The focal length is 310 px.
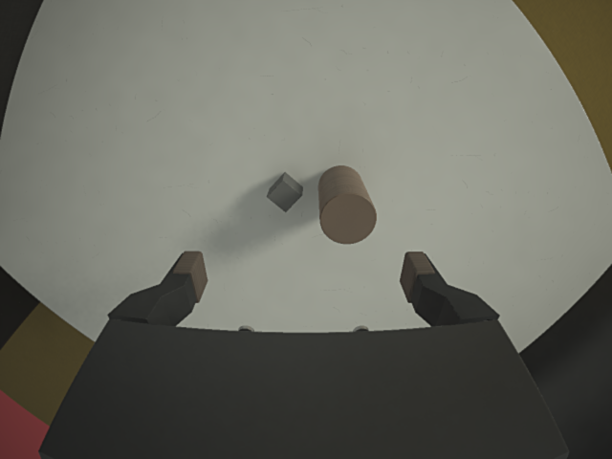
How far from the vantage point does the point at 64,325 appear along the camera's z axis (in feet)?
4.422

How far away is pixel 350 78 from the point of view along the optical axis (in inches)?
8.33

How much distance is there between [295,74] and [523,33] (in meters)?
0.201

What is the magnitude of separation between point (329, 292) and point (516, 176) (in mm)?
215

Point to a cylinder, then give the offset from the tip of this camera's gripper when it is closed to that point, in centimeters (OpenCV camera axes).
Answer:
[345, 206], offset (2.6, -3.2, 5.2)

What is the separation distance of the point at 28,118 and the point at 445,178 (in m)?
0.414

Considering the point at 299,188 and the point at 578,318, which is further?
the point at 578,318

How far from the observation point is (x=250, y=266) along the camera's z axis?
0.290 metres

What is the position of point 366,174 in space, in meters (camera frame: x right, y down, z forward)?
(0.049, -0.045, 0.246)

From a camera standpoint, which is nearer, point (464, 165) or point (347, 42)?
point (347, 42)

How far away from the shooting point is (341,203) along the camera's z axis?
7.54 inches

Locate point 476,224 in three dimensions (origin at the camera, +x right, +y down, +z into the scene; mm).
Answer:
(162, -5, 265)

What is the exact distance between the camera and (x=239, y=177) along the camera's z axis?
0.249 m

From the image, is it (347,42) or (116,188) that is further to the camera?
(116,188)

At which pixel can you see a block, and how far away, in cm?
(285, 192), 23.4 cm

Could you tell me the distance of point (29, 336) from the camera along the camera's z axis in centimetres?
145.6

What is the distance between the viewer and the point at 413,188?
25.1 centimetres

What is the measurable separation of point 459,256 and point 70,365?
2347mm

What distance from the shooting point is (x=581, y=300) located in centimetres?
37.9
